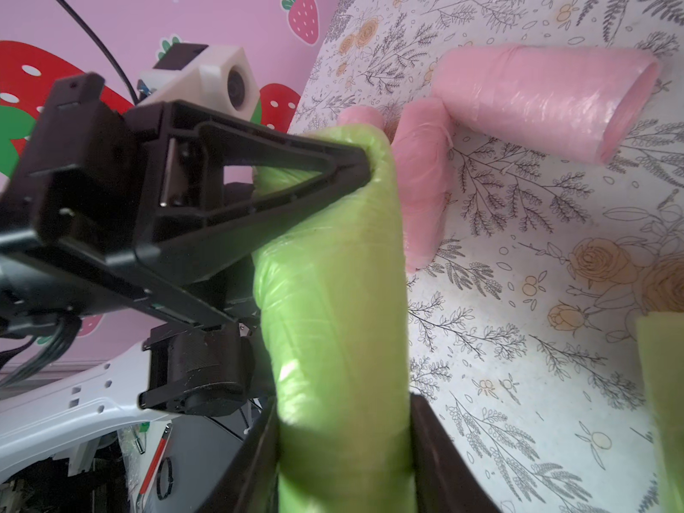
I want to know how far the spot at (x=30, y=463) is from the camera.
Its depth is about 26.0 centimetres.
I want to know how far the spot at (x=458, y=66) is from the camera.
Its depth is about 23.1 centimetres.
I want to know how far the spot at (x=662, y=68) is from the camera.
Its depth is about 17.9 centimetres.
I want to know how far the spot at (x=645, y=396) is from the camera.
Its depth is about 15.8 centimetres.
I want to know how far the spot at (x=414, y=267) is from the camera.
Its depth is about 26.1 centimetres.
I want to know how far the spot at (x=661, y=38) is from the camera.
Its depth is about 18.2 centimetres.
